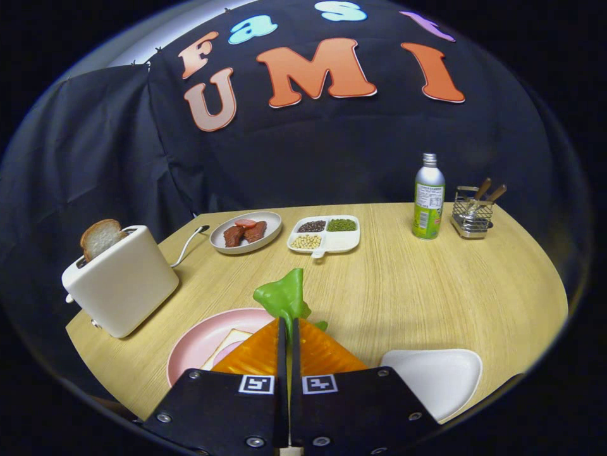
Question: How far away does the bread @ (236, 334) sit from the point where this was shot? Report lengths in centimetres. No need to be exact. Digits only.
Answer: 23

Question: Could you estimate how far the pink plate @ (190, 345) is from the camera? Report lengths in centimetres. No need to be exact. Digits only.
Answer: 21

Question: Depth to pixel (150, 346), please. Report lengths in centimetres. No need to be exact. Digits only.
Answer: 22

